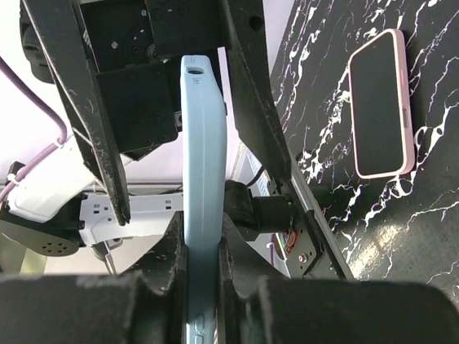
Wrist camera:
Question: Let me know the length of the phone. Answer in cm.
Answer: 15.1 centimetres

